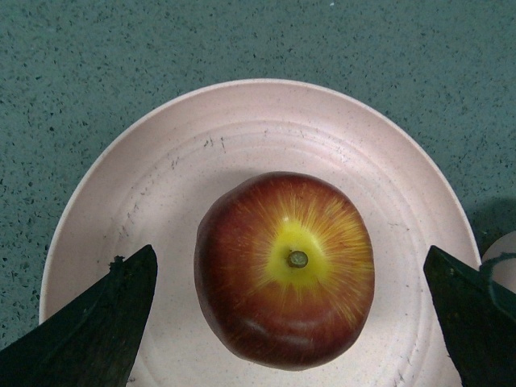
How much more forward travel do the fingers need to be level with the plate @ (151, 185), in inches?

3.0 in

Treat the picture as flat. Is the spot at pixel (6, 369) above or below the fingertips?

Below

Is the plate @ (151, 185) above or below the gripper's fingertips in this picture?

Above

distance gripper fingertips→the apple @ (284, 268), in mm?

13 mm

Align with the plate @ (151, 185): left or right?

Left

